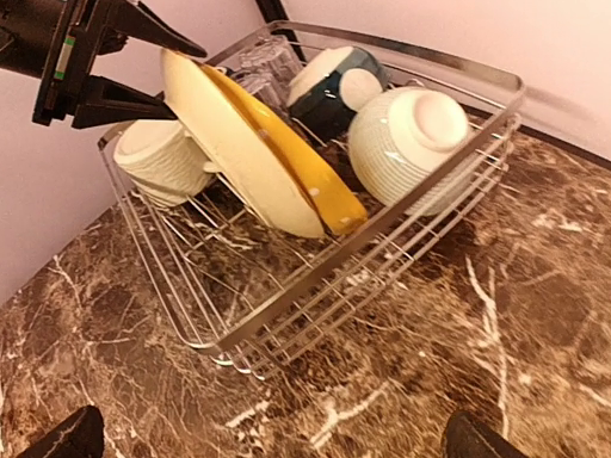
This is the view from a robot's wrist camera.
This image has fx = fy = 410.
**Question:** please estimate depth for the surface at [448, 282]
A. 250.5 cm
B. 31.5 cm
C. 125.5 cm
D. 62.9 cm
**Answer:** B

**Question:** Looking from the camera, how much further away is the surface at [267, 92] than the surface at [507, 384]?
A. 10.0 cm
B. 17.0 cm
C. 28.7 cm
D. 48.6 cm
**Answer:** B

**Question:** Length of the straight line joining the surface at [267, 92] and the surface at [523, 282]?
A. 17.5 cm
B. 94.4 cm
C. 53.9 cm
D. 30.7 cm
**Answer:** D

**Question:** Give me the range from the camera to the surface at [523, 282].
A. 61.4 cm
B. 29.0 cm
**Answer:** B

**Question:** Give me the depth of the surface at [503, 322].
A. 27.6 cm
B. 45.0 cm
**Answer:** A

